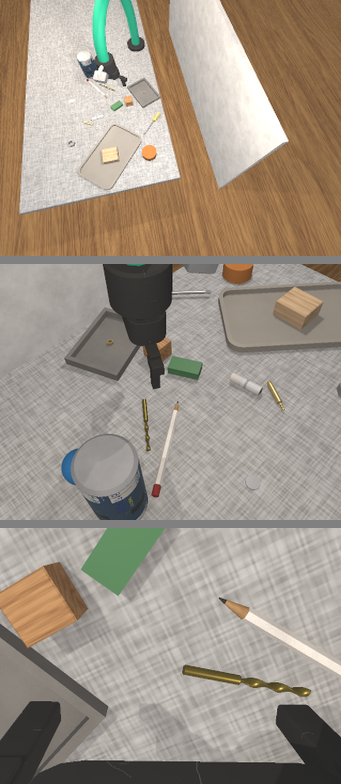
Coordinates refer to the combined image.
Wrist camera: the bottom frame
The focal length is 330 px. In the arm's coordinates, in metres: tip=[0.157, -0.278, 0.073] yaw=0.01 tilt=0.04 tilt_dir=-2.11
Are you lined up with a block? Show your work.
Block: pixel (125, 544)
Going straight down, the gripper lands at: (162, 648)
Offset right in the image ≈ -0.023 m
Offset up in the image ≈ 0.065 m
Image right, in the arm's axes = (cos(yaw), sin(yaw)) = (cos(0.01), sin(0.01)) = (1.000, 0.010)
Image up, in the arm's axes = (-sin(yaw), cos(yaw)) = (-0.010, 1.000)
Move = offset right × image right + offset up × image up = -0.023 × (1.000, 0.010) + 0.065 × (-0.010, 1.000) = (-0.024, 0.065) m
Target = tip + move = (0.157, -0.278) + (-0.024, 0.065) = (0.133, -0.213) m
Distance to move = √((-0.024)² + 0.065²) = 0.069 m
Lined up (within 0.02 m)? 0.069 ≥ 0.02, so no
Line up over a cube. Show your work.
Cube: pixel (41, 603)
Going straight down, the gripper lands at: (162, 648)
Offset right in the image ≈ -0.066 m
Offset up in the image ≈ 0.035 m
Image right, in the arm's axes = (cos(yaw), sin(yaw)) = (cos(0.01), sin(0.01)) = (1.000, 0.010)
Image up, in the arm's axes = (-sin(yaw), cos(yaw)) = (-0.010, 1.000)
Move = offset right × image right + offset up × image up = -0.066 × (1.000, 0.010) + 0.035 × (-0.010, 1.000) = (-0.066, 0.034) m
Target = tip + move = (0.157, -0.278) + (-0.066, 0.034) = (0.091, -0.244) m
Distance to move = √((-0.066)² + 0.034²) = 0.074 m
Lined up to begin with (within 0.02 m)? 0.074 ≥ 0.02, so no
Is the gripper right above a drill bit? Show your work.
Drill bit: pixel (238, 680)
Going straight down, the gripper lands at: (162, 648)
Offset right in the image ≈ 0.050 m
Offset up in the image ≈ -0.017 m
Image right, in the arm's axes = (cos(yaw), sin(yaw)) = (cos(0.01), sin(0.01)) = (1.000, 0.010)
Image up, in the arm's axes = (-sin(yaw), cos(yaw)) = (-0.010, 1.000)
Move = offset right × image right + offset up × image up = 0.050 × (1.000, 0.010) + (-0.017) × (-0.010, 1.000) = (0.050, -0.017) m
Target = tip + move = (0.157, -0.278) + (0.050, -0.017) = (0.207, -0.295) m
Distance to move = √(0.050² + (-0.017)²) = 0.053 m
Lined up (within 0.02 m)? 0.053 ≥ 0.02, so no
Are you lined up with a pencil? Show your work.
Pencil: pixel (318, 657)
Going straight down, the gripper lands at: (162, 648)
Offset right in the image ≈ 0.097 m
Offset up in the image ≈ 0.000 m
Image right, in the arm's axes = (cos(yaw), sin(yaw)) = (cos(0.01), sin(0.01)) = (1.000, 0.010)
Image up, in the arm's axes = (-sin(yaw), cos(yaw)) = (-0.010, 1.000)
Move = offset right × image right + offset up × image up = 0.097 × (1.000, 0.010) + 0.000 × (-0.010, 1.000) = (0.097, 0.001) m
Target = tip + move = (0.157, -0.278) + (0.097, 0.001) = (0.254, -0.277) m
Distance to move = √(0.097² + 0.001²) = 0.097 m
Lined up (within 0.02 m)? 0.097 ≥ 0.02, so no
